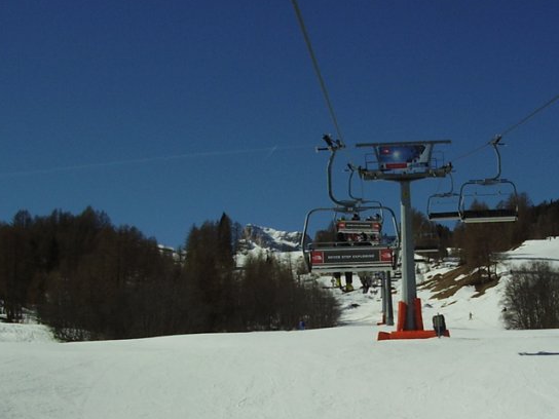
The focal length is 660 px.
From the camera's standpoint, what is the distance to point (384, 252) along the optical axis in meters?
19.2

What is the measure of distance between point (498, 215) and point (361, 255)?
4.07 metres

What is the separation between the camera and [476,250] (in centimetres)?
6968

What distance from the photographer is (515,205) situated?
17465mm

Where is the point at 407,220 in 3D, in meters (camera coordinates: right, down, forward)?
(3.70, 0.31, 18.90)

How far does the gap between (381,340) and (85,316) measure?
51.0 meters

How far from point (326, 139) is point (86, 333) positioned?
51.0 meters

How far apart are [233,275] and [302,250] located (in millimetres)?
59738

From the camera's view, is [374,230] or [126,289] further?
[126,289]

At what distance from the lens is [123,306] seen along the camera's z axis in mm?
64619

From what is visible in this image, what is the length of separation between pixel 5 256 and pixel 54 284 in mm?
17315

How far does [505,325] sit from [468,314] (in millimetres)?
5279

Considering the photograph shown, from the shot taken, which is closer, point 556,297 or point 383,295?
point 383,295

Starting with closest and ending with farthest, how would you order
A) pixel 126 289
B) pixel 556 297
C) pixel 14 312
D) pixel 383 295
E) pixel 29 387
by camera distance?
pixel 29 387, pixel 383 295, pixel 556 297, pixel 126 289, pixel 14 312

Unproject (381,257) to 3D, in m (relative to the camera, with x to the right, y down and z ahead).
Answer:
(2.99, 1.40, 19.13)

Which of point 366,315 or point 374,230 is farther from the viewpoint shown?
point 366,315

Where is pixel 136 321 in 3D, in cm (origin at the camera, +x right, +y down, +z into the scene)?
(-1305, 1048, 6304)

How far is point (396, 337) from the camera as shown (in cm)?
1799

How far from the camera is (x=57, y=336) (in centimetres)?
6310

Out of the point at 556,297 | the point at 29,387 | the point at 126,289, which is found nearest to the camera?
the point at 29,387

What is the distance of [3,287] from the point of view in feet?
268

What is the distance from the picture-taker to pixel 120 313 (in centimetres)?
6397

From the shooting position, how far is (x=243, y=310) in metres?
73.0
